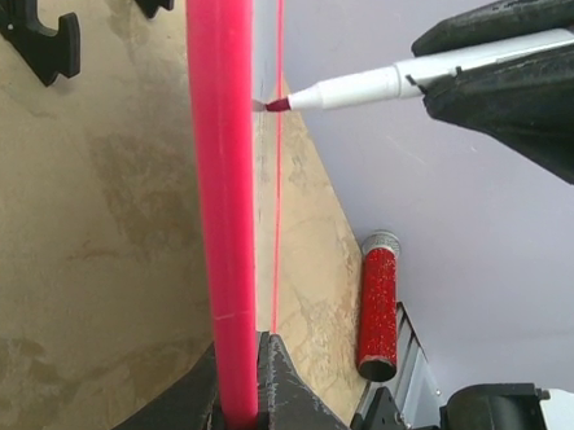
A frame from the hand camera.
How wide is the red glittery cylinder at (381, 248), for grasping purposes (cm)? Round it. About 4 cm.
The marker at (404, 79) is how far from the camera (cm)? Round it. Somewhere near 13 cm.
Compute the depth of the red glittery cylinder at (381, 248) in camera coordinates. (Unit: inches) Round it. 25 in.
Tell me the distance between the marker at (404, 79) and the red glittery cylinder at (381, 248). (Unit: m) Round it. Somewhere around 0.52 m.
